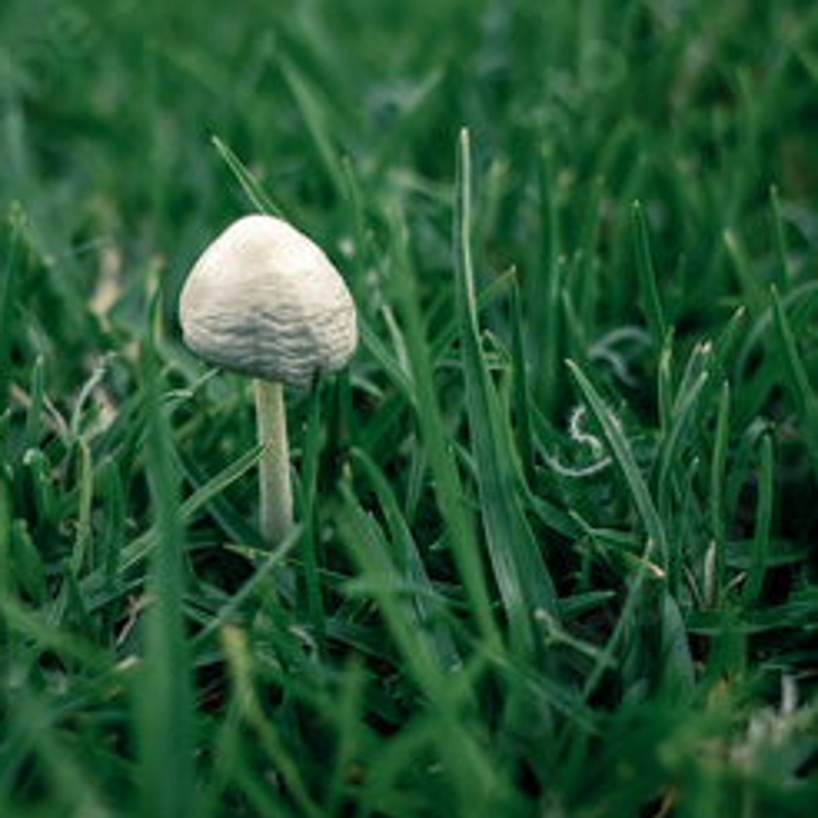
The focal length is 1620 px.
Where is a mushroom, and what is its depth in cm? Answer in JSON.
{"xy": [271, 334], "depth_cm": 20.9}
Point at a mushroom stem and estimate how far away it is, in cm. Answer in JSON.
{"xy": [274, 463], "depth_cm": 22.9}
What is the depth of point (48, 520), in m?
0.24
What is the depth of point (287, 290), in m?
0.21
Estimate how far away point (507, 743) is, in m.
0.21
